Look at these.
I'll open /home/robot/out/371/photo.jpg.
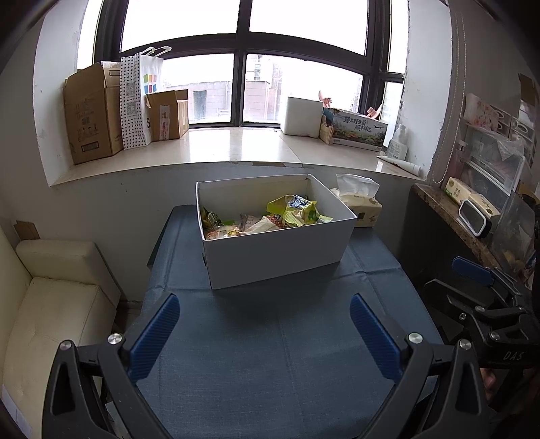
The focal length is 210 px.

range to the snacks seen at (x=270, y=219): 40.0 centimetres
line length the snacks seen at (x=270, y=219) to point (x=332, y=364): 28.4 centimetres
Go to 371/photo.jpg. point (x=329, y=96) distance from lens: 84.5 centimetres
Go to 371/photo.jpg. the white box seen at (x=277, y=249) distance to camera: 34.9 centimetres
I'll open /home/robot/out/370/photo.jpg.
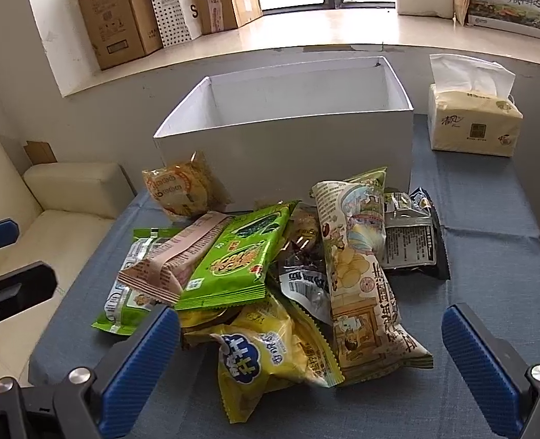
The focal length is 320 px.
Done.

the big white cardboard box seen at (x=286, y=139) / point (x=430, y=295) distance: 20.9 centimetres
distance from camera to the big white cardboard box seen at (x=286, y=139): 31.7 centimetres
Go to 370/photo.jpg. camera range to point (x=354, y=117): 28.7 centimetres
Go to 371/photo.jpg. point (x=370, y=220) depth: 54.2 centimetres
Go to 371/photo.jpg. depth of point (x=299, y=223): 33.9 centimetres
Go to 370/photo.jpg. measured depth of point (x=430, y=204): 28.9 centimetres
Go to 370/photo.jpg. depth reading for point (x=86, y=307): 33.4 centimetres
